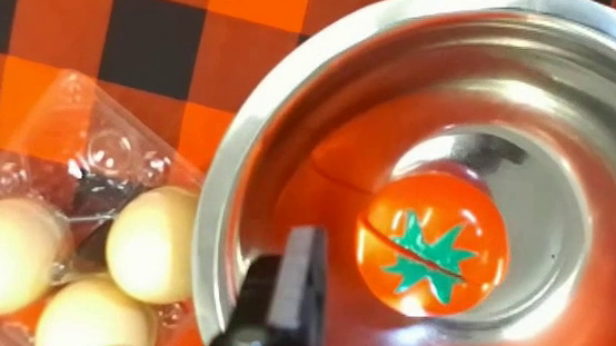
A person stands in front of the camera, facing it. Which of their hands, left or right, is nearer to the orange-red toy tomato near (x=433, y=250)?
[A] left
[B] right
[A] left
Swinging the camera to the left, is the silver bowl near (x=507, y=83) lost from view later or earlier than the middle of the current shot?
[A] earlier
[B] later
[A] earlier
